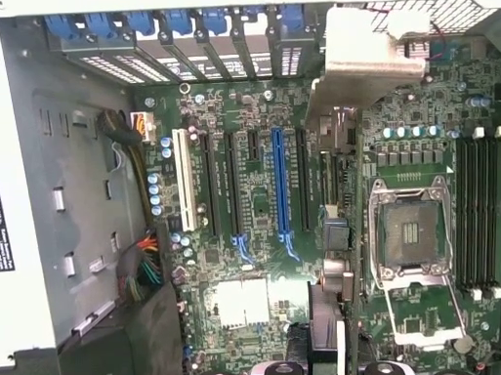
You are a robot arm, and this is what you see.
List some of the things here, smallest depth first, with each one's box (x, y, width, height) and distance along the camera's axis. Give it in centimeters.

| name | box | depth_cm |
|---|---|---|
| blue plastic clip | [85, 13, 33, 26] | 20.2 |
| blue plastic clip | [45, 15, 36, 25] | 20.2 |
| blue plastic clip | [126, 11, 29, 24] | 20.3 |
| blue plastic clip | [164, 10, 28, 25] | 20.4 |
| blue plastic clip | [202, 8, 26, 27] | 20.6 |
| blue plastic clip | [281, 5, 24, 27] | 20.8 |
| colored wire bundle | [137, 233, 25, 52] | 31.1 |
| white PCI slot | [172, 129, 25, 102] | 32.0 |
| black RAM slot | [200, 135, 21, 101] | 32.5 |
| black RAM slot | [224, 133, 18, 102] | 32.7 |
| black RAM slot | [247, 130, 13, 31] | 32.8 |
| black RAM slot | [295, 128, 17, 103] | 33.1 |
| blue plastic clip | [231, 233, 25, 32] | 33.6 |
| blue PCIe slot | [271, 128, 30, 134] | 33.7 |
| black RAM slot | [466, 142, 11, 145] | 34.3 |
| black RAM slot | [455, 140, 11, 149] | 36.1 |

